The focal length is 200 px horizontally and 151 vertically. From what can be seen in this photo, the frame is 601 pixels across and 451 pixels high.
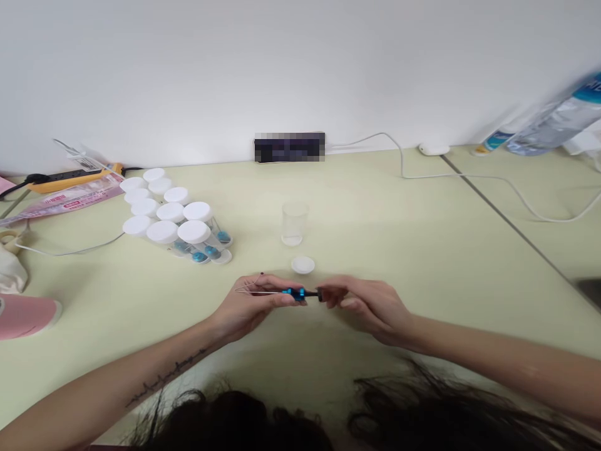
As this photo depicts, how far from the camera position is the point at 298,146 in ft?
1.448

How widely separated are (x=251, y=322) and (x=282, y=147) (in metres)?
0.432

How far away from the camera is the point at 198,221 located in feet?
0.683

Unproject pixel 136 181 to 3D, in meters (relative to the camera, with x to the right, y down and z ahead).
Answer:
(-0.234, -0.085, 0.240)

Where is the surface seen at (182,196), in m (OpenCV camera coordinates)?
(-0.155, -0.051, 0.233)

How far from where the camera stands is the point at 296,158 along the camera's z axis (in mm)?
442

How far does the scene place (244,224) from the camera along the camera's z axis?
0.361 m

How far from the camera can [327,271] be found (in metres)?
0.322

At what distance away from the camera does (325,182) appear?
0.434 meters

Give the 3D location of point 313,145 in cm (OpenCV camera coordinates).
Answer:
(2.4, -23.7, 45.0)

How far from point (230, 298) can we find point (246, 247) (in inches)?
4.76

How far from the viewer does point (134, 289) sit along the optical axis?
0.891 ft

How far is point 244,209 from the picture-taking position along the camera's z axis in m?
0.381

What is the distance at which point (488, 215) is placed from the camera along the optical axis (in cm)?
41.4

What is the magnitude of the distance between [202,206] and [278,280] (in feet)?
0.505

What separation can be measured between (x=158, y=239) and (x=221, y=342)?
0.180 m
